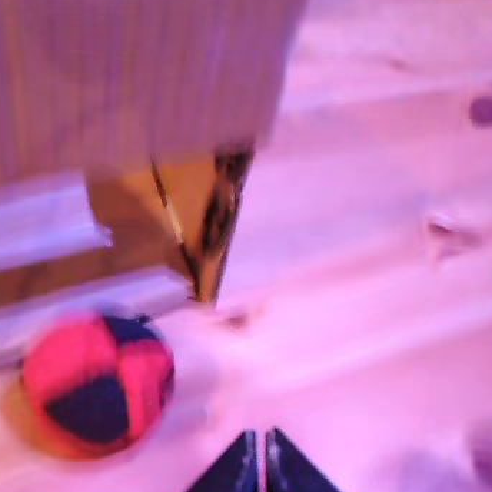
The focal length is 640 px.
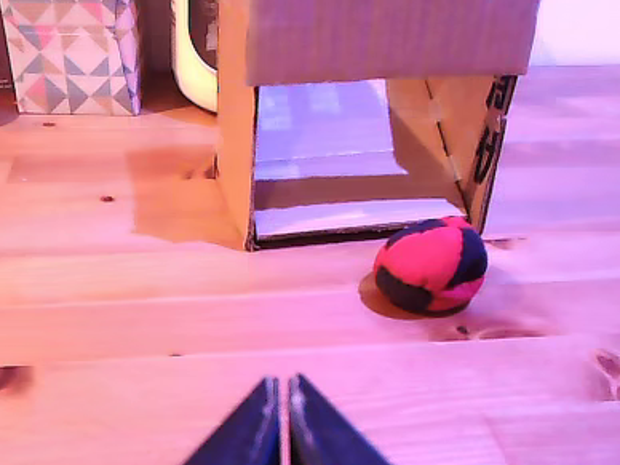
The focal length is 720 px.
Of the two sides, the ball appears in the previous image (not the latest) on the left.
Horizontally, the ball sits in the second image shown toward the right.
